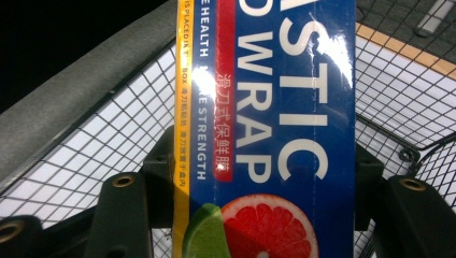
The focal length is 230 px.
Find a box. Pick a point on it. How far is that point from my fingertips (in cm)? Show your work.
Where the fingertips would meet: pixel (246, 142), depth ~ 11.2 cm
Box: pixel (265, 137), depth ~ 5.9 cm
Ahead = object depth - fingertip depth = 5.9 - 11.2 = -5.3 cm
Right of the fingertips ~ 0.1 cm
Down from the fingertips ~ -0.4 cm
Straight-line distance = sqrt(ahead**2 + right**2 + down**2) = sqrt((-5.3)**2 + 0.1**2 + (-0.4)**2) = 5.3 cm
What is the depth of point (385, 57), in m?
0.315
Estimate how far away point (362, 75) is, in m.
0.309
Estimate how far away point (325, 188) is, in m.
0.060
